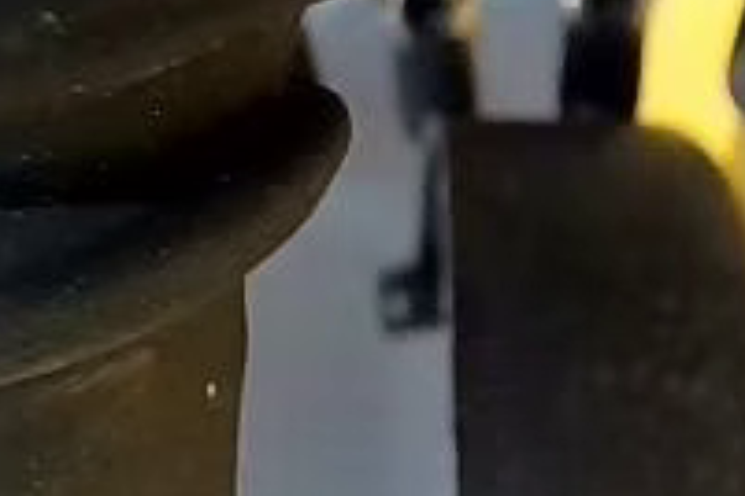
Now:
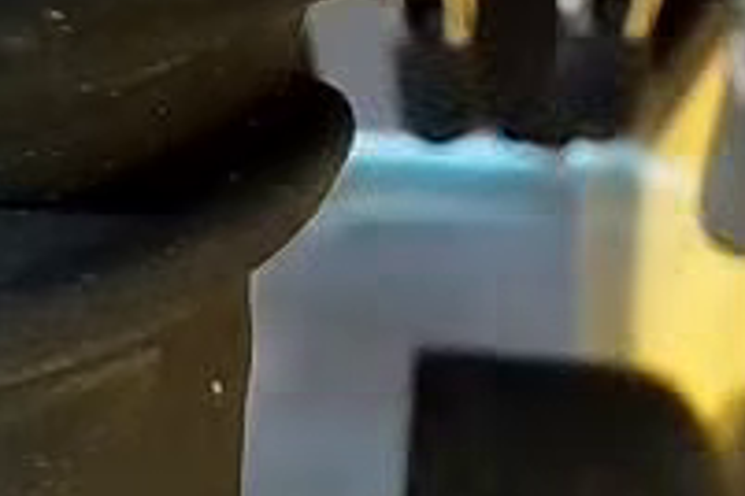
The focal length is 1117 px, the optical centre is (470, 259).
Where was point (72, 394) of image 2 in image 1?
on the gripper
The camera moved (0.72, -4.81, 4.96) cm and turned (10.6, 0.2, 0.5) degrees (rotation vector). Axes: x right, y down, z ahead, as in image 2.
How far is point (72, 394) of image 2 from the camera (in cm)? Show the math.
Match in image 1: it moves with the camera, so can't triangulate
Depth by eye ~ 6.2 cm
